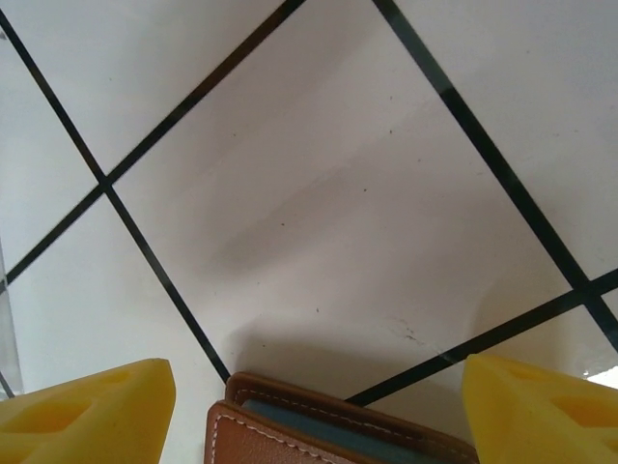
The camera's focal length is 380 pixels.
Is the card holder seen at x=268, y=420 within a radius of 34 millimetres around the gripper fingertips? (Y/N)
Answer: Y
